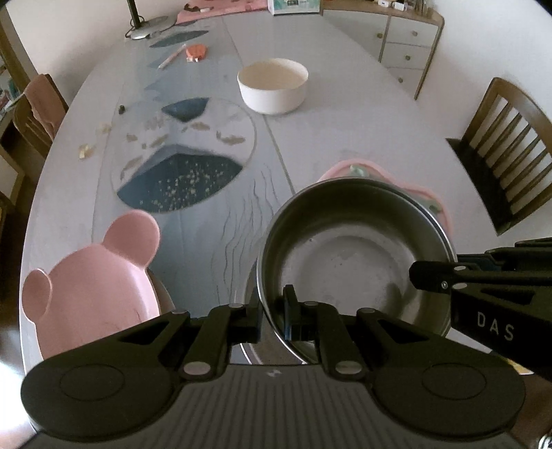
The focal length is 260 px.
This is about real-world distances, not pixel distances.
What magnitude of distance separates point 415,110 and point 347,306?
1.403 ft

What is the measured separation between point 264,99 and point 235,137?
0.07m

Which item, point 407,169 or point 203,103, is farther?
point 203,103

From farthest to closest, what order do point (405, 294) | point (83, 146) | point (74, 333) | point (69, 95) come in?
point (69, 95) → point (83, 146) → point (74, 333) → point (405, 294)

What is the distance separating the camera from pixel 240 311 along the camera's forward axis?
10.3 centimetres

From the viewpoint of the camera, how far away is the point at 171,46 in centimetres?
56.7

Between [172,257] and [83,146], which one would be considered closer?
[172,257]

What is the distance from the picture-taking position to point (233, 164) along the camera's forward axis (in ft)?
1.15

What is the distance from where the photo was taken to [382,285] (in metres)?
0.17

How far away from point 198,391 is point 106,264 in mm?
259

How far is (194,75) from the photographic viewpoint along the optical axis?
468mm

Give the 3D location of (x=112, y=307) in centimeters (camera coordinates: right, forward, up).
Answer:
(-18.2, 24.5, -8.7)

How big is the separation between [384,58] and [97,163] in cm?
112.8

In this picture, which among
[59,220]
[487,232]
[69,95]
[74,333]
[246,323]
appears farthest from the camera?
[69,95]

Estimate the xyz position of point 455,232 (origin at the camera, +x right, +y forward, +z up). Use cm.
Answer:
(25.3, 29.2, -0.3)

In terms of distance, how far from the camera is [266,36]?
55.0 centimetres

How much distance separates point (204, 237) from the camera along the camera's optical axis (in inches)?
11.93

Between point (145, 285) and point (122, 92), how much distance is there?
503mm

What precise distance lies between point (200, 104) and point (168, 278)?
314 millimetres

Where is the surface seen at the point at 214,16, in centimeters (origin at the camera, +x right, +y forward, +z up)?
(-20.8, 66.8, 75.9)

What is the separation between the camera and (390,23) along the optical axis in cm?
69.7

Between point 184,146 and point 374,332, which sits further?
point 184,146

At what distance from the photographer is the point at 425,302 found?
15.1cm
